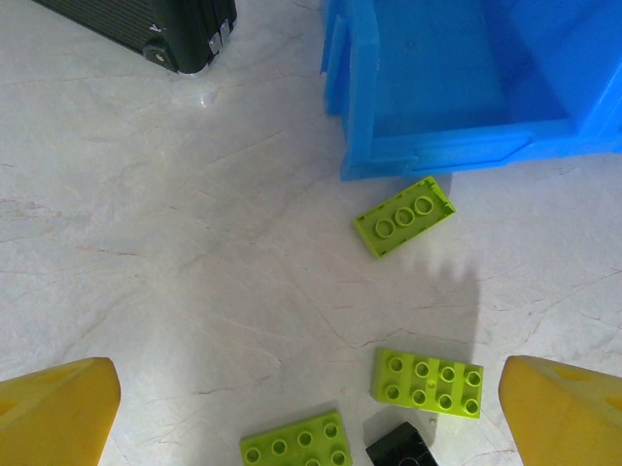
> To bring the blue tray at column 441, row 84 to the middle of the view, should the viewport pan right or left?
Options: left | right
right
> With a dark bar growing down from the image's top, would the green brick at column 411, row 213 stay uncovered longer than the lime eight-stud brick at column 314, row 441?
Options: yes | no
no
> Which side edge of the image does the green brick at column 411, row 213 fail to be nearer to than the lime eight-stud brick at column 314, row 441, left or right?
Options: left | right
left
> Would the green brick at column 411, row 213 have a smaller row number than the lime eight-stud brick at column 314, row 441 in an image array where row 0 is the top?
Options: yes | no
yes
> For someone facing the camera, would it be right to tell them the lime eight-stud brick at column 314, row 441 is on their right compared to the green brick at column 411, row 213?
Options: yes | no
yes
